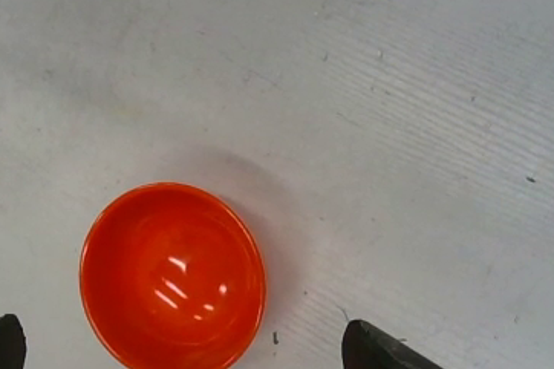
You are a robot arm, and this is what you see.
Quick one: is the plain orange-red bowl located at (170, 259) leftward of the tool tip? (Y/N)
Y
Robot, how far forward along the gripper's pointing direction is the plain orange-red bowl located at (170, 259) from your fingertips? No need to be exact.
Approximately 6 inches
